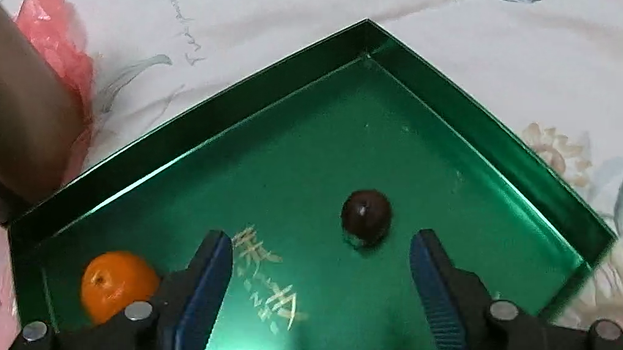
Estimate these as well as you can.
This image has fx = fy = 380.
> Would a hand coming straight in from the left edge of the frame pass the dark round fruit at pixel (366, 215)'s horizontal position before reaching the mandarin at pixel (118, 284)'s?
no
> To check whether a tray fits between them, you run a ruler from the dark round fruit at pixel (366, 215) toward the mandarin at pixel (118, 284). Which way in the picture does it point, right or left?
left
